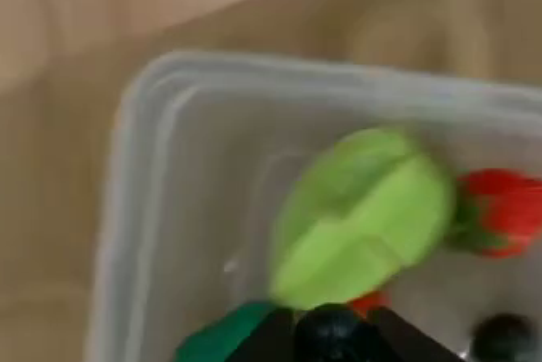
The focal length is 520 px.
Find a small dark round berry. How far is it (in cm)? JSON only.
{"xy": [504, 349], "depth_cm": 18.7}
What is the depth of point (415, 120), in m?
0.174
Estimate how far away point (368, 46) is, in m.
0.219
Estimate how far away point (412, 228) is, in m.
0.180
